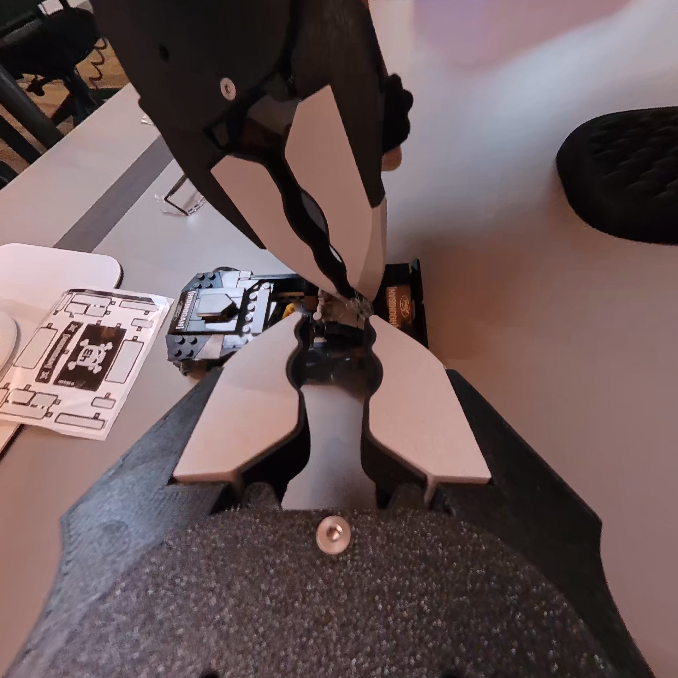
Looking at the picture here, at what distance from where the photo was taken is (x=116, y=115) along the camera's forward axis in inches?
15.04

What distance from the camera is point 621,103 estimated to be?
0.856 ft

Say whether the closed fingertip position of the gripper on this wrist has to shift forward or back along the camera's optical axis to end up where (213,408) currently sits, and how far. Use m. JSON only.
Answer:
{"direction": "back", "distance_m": 0.066}

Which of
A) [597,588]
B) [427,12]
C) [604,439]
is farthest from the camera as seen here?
[427,12]

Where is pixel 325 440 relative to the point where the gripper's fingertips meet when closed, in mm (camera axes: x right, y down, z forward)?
(-7, 69, 22)

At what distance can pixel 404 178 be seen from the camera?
0.256 m

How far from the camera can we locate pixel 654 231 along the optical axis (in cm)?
18.9

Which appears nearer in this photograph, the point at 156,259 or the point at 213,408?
the point at 213,408

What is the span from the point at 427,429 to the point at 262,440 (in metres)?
0.042

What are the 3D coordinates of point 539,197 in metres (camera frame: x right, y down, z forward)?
(0.159, -0.112, 0.226)

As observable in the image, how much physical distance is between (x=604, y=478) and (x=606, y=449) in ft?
0.048

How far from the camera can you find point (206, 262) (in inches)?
9.50

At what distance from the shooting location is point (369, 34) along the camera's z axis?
3.23 inches

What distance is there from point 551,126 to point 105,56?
3597mm

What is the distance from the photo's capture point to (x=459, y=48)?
1.127 ft

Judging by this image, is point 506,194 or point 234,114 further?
point 506,194

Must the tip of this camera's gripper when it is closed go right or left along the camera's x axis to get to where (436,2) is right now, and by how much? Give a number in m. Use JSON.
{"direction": "right", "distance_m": 0.143}

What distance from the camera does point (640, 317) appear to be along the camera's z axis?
0.569 ft

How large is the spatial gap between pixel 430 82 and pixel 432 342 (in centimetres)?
32.2

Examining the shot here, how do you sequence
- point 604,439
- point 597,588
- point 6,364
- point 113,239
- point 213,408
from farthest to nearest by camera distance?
1. point 113,239
2. point 6,364
3. point 604,439
4. point 213,408
5. point 597,588

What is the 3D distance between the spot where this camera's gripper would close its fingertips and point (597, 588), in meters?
0.118

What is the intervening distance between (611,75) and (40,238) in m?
0.590

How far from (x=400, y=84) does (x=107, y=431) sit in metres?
0.246

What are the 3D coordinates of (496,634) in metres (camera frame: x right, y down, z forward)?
(0.022, 0.041, 0.039)

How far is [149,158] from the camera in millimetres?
324

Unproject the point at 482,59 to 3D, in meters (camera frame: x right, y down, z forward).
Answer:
(0.164, -0.320, 0.326)

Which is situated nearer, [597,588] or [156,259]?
[597,588]
